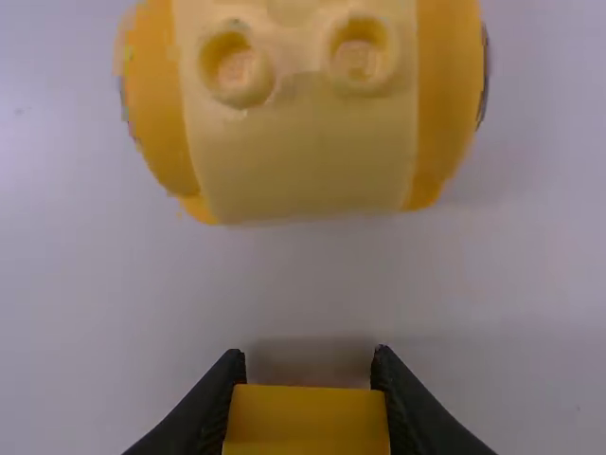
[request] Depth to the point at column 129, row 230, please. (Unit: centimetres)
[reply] Maybe 9.3 cm.
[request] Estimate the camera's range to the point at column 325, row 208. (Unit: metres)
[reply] Maybe 0.062 m.
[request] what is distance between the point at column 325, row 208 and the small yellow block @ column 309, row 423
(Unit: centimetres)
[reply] Somewhere around 4.3 cm.
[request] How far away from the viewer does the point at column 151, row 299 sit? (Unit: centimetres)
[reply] Approximately 9.6 cm.
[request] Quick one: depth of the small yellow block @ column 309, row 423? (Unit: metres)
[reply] Somewhere near 0.073 m.
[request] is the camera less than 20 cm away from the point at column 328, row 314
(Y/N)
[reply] Y
